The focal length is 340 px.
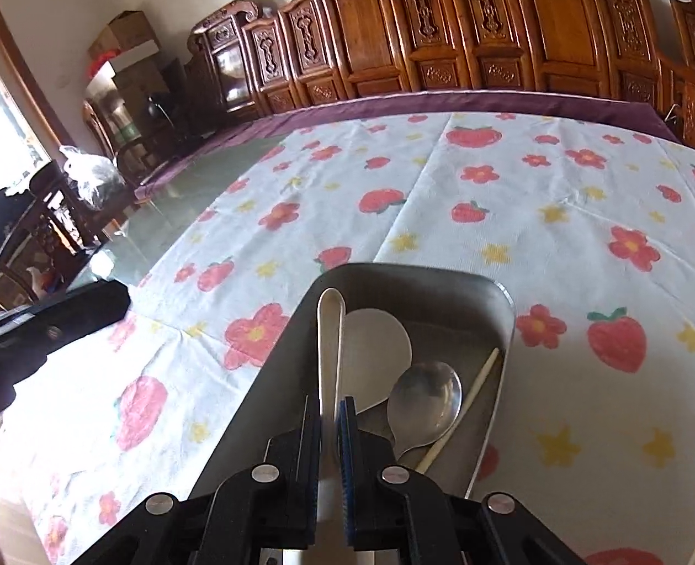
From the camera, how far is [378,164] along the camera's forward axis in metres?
0.431

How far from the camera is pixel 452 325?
210 millimetres

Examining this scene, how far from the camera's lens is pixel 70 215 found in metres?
0.996

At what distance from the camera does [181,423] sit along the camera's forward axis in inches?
9.04

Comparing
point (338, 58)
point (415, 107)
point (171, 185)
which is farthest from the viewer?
point (338, 58)

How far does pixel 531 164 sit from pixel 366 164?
214 millimetres

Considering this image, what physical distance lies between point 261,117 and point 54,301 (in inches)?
62.49

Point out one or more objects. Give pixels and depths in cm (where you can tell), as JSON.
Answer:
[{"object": "bench", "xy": [478, 30]}, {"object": "steel spoon", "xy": [425, 399], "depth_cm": 17.4}, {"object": "chopstick", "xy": [481, 379], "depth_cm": 18.5}, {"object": "white spoon", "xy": [331, 338], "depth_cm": 14.9}, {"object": "metal tray", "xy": [502, 305], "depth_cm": 16.6}, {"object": "white paddle", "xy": [378, 349], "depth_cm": 19.7}]

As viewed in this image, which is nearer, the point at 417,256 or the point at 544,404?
the point at 544,404

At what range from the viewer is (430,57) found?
967 millimetres

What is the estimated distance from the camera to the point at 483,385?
0.607 feet

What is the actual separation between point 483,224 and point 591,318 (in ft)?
0.430

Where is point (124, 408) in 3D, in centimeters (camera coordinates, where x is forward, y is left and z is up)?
(25.9, 21.4, -11.5)

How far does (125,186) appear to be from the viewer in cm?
142.8

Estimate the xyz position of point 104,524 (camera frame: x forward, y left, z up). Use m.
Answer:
(0.171, 0.201, -0.193)

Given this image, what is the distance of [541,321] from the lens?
0.204 meters

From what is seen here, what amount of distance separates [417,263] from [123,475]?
1.011ft

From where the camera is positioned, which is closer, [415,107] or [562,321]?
[562,321]
